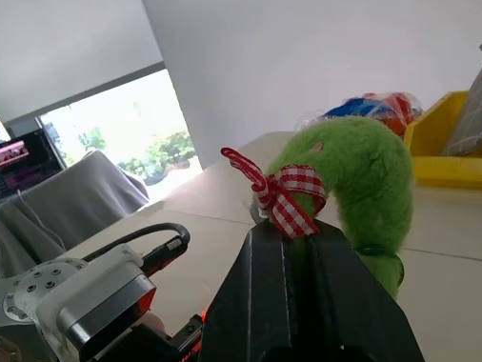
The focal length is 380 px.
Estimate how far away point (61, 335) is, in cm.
16.0
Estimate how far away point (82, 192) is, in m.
1.013
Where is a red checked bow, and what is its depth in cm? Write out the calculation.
Pixel: (274, 188)
Edge pixels: (258, 198), (302, 165)
Size in the image = √((302 - 258)² + (198 - 165)²) = 55 px
Actual size ≈ 1.4 cm
Distance = focal length × actual size / size in the image = 380 × 1.4 / 55 = 9.7 cm
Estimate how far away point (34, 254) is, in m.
0.938
